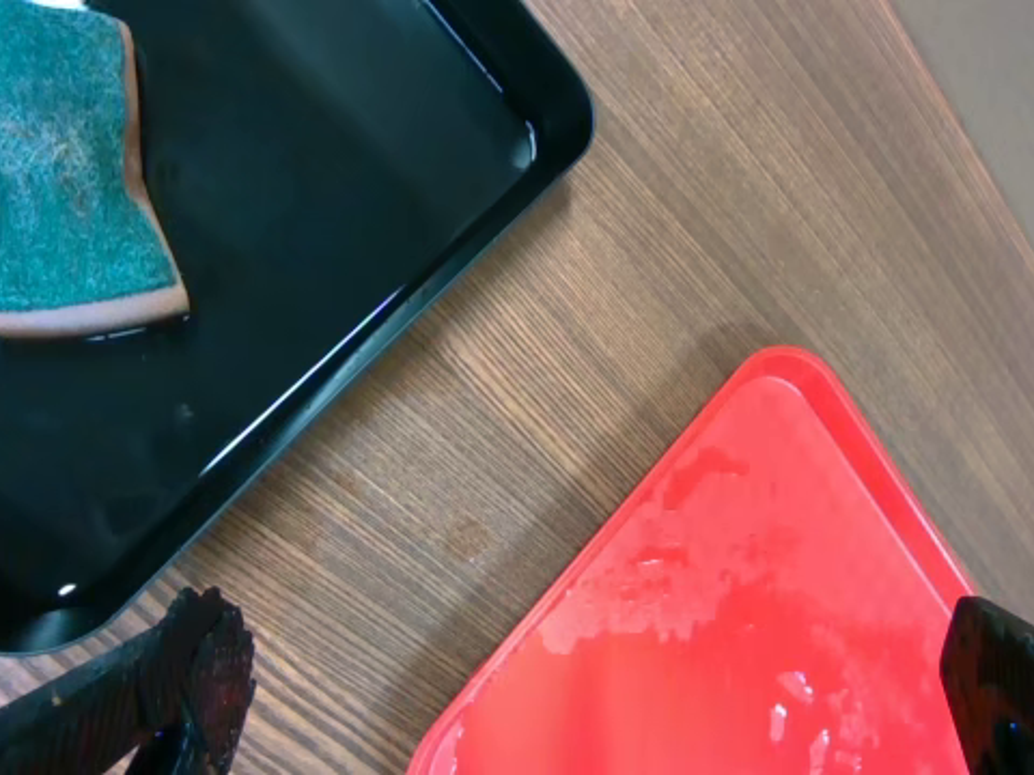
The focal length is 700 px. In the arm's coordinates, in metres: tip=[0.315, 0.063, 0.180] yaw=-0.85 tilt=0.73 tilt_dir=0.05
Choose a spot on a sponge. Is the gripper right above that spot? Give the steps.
Sponge: pixel (46, 205)
Going straight down, the gripper lands at: (342, 519)
Gap right in the picture ≈ -0.092 m
Gap up in the picture ≈ 0.094 m
Picture right, in the arm's axes = (cos(yaw), sin(yaw)) = (cos(-0.85), sin(-0.85)) = (0.660, -0.751)
Picture up, in the arm's axes = (-sin(yaw), cos(yaw)) = (0.751, 0.660)
Move = gap right × picture right + gap up × picture up = -0.092 × (0.660, -0.751) + 0.094 × (0.751, 0.660) = (0.010, 0.131) m
New position = tip + move = (0.315, 0.063) + (0.010, 0.131) = (0.325, 0.194) m
Length of the move = √(0.010² + 0.131²) = 0.131 m
Lined up (within 0.02 m)? 0.131 ≥ 0.02, so no
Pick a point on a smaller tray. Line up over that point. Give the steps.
Smaller tray: pixel (382, 216)
Going straight down, the gripper lands at: (342, 519)
Gap right in the picture ≈ 0.009 m
Gap up in the picture ≈ 0.118 m
Picture right, in the arm's axes = (cos(yaw), sin(yaw)) = (cos(-0.85), sin(-0.85)) = (0.660, -0.751)
Picture up, in the arm's axes = (-sin(yaw), cos(yaw)) = (0.751, 0.660)
Move = gap right × picture right + gap up × picture up = 0.009 × (0.660, -0.751) + 0.118 × (0.751, 0.660) = (0.095, 0.071) m
New position = tip + move = (0.315, 0.063) + (0.095, 0.071) = (0.410, 0.134) m
Length of the move = √(0.095² + 0.071²) = 0.119 m
Lined up before moving (within 0.02 m)? 0.119 ≥ 0.02, so no
